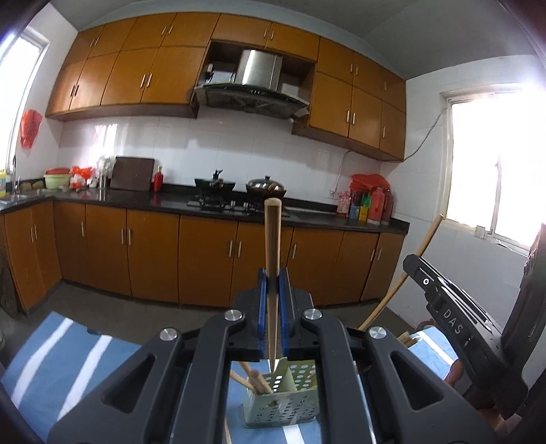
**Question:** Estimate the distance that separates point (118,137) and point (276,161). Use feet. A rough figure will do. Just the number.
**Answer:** 5

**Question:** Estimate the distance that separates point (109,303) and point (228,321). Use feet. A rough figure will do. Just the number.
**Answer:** 5

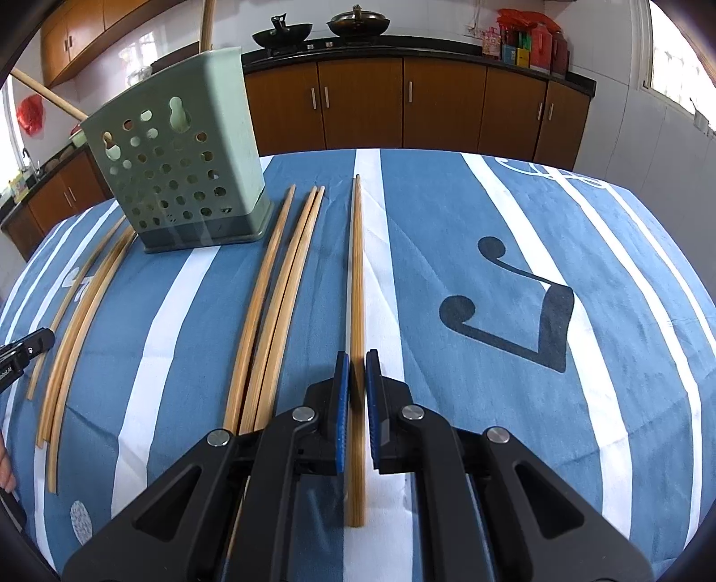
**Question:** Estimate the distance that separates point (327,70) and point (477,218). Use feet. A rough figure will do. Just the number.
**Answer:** 4

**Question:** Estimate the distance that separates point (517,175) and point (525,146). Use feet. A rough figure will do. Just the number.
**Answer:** 4

